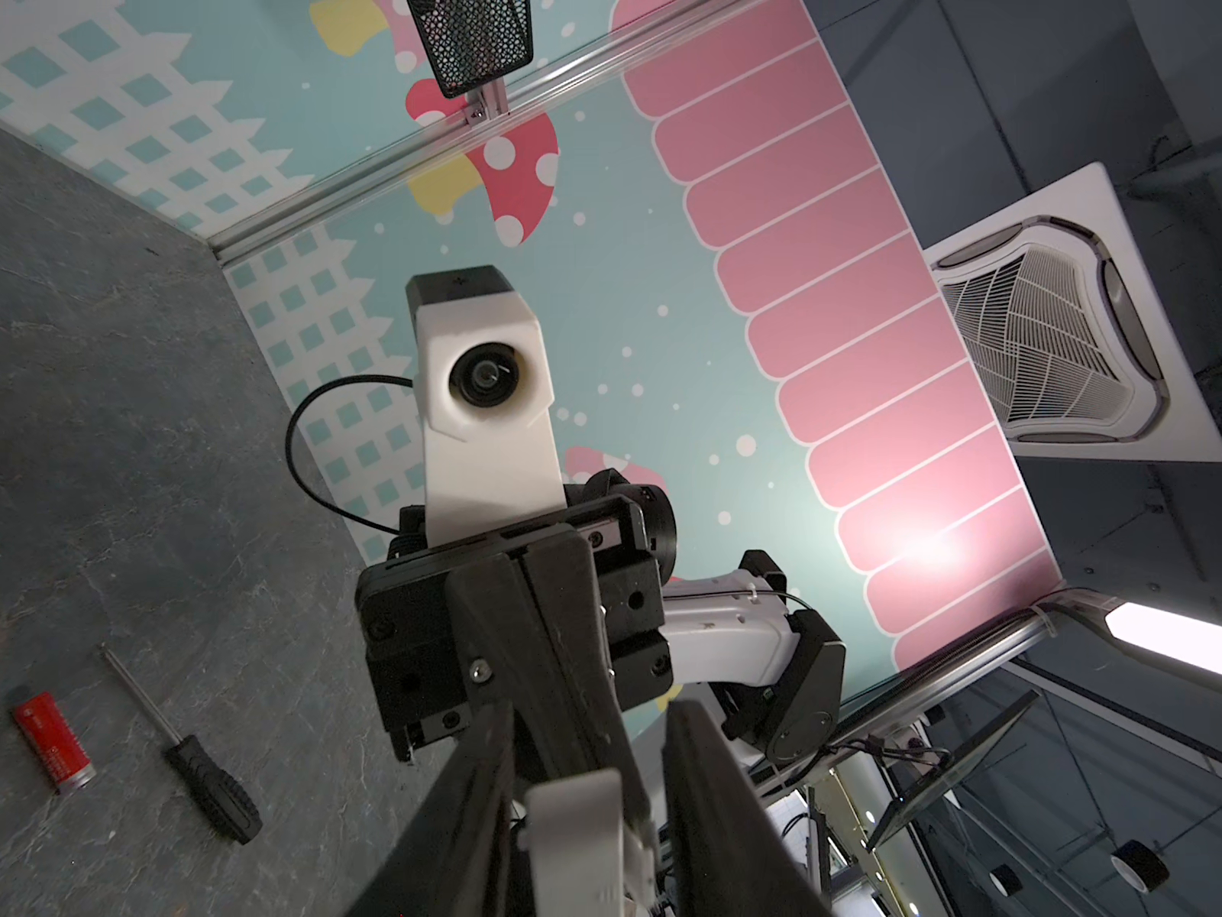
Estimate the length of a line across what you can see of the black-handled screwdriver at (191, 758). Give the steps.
True span ≈ 14.4 cm
Edge pixels: (104, 644), (252, 838)
Apparent span = sqrt((252 - 104)^2 + (838 - 644)^2) = 244 px
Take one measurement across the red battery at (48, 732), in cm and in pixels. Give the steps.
True span ≈ 4.7 cm
Edge pixels: (29, 700), (80, 786)
Apparent span = sqrt((80 - 29)^2 + (786 - 700)^2) = 100 px
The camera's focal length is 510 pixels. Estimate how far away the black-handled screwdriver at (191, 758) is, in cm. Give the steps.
Depth = focal length * true span / apparent span = 510 * 14.4 / 244 = 30.1 cm
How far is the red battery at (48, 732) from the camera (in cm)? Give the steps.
Depth = focal length * true span / apparent span = 510 * 4.7 / 100 = 24.0 cm
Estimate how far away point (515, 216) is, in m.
0.774
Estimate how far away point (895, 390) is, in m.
0.779
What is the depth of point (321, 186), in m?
0.737
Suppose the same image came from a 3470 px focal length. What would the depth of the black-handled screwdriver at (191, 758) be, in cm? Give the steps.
Depth = focal length * true span / apparent span = 3470 * 14.4 / 244 = 204.8 cm
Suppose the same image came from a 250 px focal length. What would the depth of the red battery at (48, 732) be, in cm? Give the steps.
Depth = focal length * true span / apparent span = 250 * 4.7 / 100 = 11.8 cm
